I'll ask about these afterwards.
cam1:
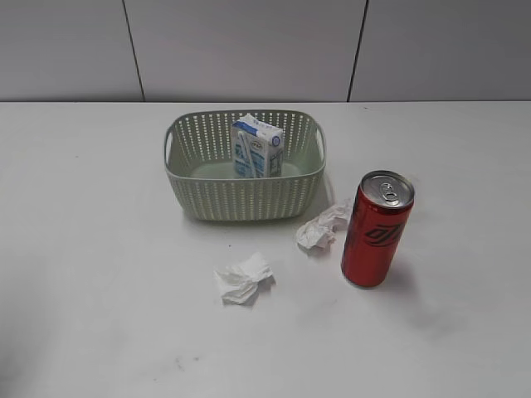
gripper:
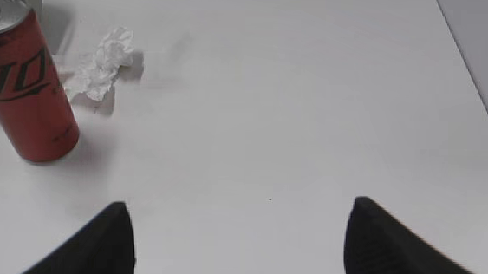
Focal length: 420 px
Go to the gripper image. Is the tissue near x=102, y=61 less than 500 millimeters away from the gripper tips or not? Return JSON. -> {"value": true}
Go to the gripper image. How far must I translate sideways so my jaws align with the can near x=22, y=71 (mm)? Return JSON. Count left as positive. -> {"left_mm": 150}
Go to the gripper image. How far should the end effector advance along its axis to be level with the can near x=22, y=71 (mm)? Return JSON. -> {"value_mm": 200}
